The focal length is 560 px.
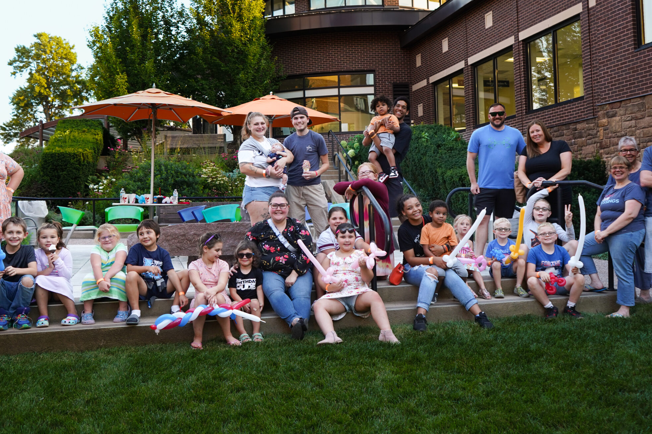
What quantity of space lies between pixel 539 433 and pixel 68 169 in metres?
15.0

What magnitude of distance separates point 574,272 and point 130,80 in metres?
16.9

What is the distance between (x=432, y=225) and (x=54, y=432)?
3667 mm

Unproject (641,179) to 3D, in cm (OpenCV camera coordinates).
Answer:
(294, -35, 518)

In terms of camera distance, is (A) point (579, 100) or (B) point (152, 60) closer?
(A) point (579, 100)

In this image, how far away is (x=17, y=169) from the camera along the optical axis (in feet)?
18.5

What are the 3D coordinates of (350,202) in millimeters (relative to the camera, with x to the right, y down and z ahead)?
(271, -170, 6286)

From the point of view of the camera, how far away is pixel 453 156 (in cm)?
1217

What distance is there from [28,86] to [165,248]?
41.2 meters

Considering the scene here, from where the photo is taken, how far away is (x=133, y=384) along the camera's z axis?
3.84m

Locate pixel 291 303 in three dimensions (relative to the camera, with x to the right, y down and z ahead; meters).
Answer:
(-0.31, 0.77, 5.01)

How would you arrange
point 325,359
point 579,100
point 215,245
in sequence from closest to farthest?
point 325,359
point 215,245
point 579,100

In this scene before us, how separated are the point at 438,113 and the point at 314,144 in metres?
14.1

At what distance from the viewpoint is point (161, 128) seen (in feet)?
73.3

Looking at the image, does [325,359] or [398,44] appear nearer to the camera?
[325,359]

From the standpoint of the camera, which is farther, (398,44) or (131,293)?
(398,44)

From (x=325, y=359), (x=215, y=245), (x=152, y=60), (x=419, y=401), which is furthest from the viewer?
(x=152, y=60)

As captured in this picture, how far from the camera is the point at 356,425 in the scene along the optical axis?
10.4 feet

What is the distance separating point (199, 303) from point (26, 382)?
141cm

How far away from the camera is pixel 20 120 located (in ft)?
140

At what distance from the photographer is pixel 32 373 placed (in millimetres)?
4082

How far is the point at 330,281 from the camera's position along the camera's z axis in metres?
5.04

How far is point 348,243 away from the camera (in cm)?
506
